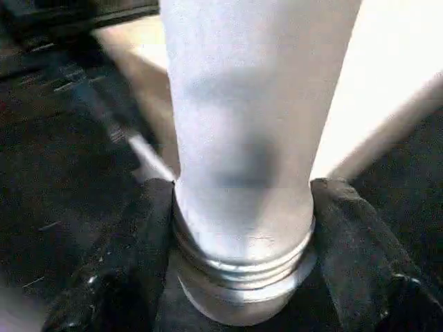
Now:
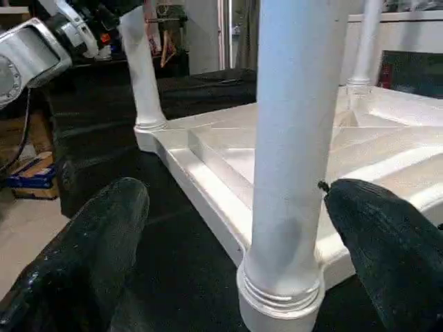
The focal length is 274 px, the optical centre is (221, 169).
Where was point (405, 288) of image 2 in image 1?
on the gripper
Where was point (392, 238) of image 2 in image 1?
on the gripper
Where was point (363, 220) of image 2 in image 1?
on the gripper
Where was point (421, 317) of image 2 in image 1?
on the gripper
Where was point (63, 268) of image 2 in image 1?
on the gripper
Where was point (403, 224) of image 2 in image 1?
on the gripper
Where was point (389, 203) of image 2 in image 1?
on the gripper
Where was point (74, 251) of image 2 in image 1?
on the gripper
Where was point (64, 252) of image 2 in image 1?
on the gripper
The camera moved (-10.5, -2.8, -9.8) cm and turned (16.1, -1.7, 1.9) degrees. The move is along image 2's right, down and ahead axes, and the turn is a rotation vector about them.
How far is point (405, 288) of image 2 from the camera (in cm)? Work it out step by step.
Match in image 1: it moves with the camera, so can't triangulate
Depth ~ 5.9 cm
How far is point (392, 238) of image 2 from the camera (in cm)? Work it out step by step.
Match in image 1: it moves with the camera, so can't triangulate
Depth ~ 6.3 cm
